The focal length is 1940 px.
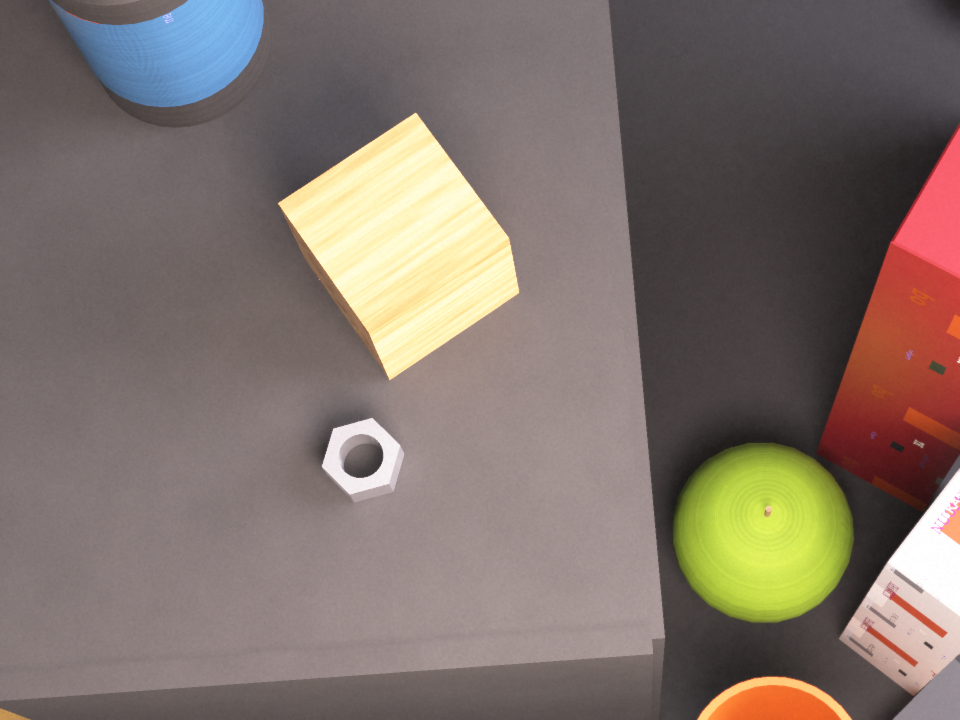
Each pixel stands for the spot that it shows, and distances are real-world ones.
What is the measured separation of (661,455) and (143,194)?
1.186 ft

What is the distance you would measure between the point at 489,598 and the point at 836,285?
40.6 cm

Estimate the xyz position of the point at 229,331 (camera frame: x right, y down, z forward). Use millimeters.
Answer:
(-72, -8, 555)

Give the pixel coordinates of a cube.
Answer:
(402, 245)

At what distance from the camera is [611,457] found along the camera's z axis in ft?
1.76

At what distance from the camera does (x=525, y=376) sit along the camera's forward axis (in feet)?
1.78

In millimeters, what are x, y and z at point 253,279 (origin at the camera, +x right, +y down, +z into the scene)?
(-65, -23, 559)

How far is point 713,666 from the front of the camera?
0.84 meters

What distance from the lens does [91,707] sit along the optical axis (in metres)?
0.55

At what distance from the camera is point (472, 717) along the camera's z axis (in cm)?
63.0

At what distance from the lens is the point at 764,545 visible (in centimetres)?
78.5

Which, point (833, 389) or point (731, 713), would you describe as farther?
point (833, 389)

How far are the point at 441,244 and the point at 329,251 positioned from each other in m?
0.03

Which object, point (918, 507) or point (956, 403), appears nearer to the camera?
point (956, 403)

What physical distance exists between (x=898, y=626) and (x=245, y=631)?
31.0 centimetres

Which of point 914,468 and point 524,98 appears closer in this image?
point 524,98

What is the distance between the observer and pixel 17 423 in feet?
1.81

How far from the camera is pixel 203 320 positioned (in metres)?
0.56
